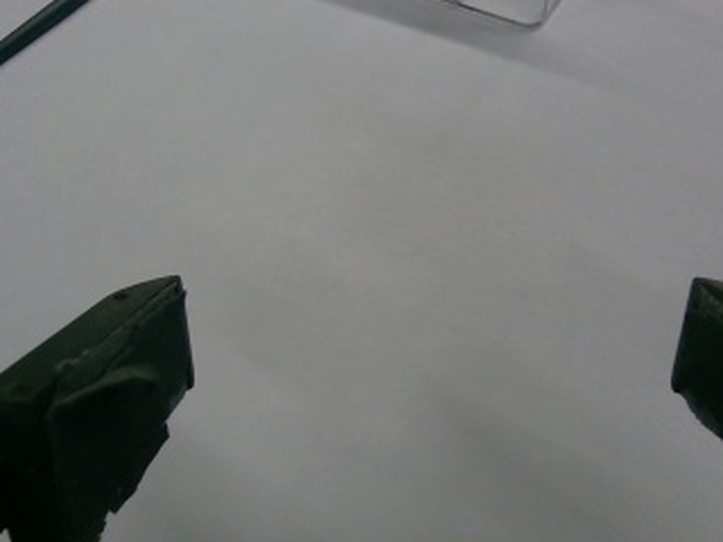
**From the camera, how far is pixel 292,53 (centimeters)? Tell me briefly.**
Seen from the camera, pixel 292,53 lies at a depth of 23.8cm.

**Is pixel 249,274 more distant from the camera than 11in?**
No.

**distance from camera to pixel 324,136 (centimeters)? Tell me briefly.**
The distance between the lens and pixel 324,136 is 21.2cm.

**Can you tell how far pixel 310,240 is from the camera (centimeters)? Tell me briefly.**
The camera is separated from pixel 310,240 by 19.0cm.

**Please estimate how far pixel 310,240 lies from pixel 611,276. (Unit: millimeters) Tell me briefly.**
The distance separating pixel 310,240 and pixel 611,276 is roughly 110mm.

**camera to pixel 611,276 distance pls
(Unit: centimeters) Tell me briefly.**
In this image, the depth of pixel 611,276 is roughly 16.7cm.

